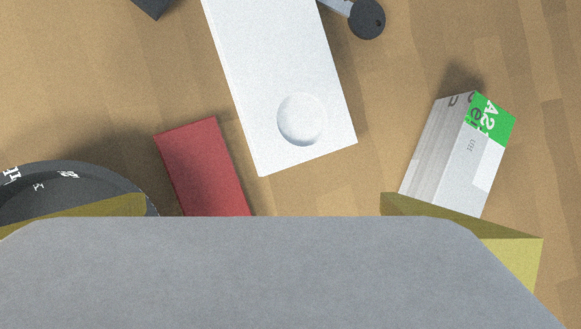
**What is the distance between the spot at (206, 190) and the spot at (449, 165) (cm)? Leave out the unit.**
13.0

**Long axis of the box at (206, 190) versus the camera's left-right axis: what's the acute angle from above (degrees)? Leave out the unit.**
69

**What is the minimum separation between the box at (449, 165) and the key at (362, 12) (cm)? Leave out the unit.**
5.6

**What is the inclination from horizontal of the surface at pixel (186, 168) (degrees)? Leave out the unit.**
0

